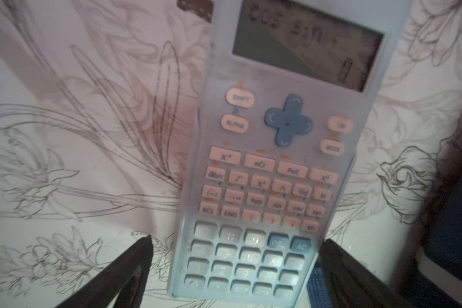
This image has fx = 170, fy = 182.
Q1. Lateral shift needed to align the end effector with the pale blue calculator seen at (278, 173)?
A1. Right 0.019 meters

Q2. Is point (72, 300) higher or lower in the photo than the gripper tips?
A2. Lower

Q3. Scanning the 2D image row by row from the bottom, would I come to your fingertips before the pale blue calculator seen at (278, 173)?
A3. Yes

